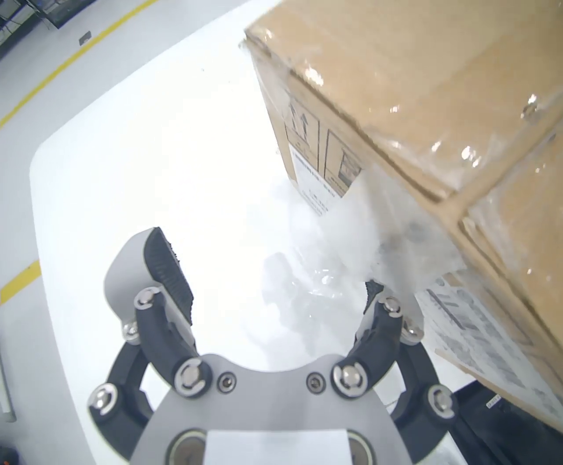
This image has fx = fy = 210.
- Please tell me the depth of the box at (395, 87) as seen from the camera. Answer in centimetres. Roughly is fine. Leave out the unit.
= 8
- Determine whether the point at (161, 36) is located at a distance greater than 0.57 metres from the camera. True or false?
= true
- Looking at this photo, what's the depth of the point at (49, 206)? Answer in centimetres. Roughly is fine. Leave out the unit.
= 33
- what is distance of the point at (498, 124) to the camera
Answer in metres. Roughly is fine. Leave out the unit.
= 0.07
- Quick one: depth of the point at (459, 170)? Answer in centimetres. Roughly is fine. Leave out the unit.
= 7
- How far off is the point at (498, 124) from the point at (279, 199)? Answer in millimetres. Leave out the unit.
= 199
